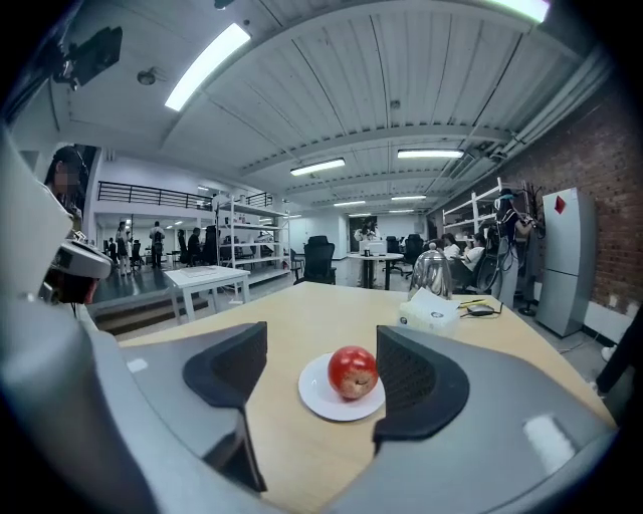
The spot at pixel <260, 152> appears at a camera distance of 2.602 m.
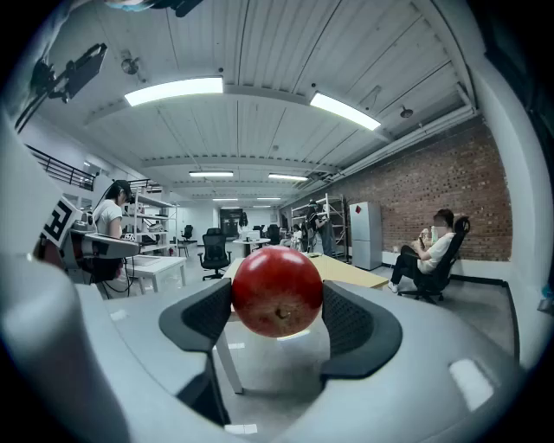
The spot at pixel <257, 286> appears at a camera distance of 0.078 m.
